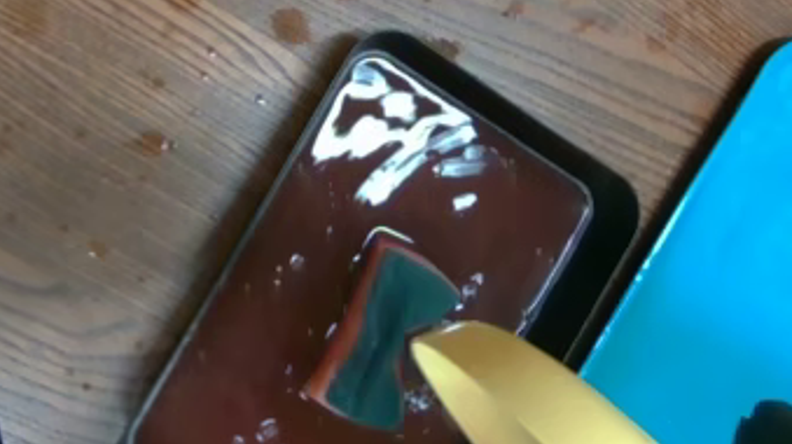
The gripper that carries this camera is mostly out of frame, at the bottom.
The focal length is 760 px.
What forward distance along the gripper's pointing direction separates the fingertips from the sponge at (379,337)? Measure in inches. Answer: 10.0 in
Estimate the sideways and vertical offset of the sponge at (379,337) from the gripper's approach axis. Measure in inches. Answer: 0.2 in to the right and 7.4 in down
